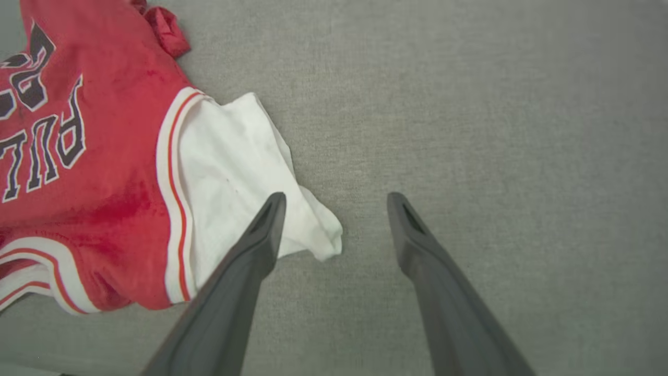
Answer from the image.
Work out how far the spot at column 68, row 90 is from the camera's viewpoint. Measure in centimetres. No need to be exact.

Approximately 18 centimetres.

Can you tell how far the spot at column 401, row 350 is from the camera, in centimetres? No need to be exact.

Approximately 15 centimetres.

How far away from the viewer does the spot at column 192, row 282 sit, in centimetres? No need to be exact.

Approximately 16 centimetres.

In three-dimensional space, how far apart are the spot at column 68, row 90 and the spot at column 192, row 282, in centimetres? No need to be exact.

Approximately 18 centimetres.

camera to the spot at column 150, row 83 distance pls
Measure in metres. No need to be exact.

Approximately 0.18 metres.

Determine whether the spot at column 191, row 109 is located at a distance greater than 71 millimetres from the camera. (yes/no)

Yes.

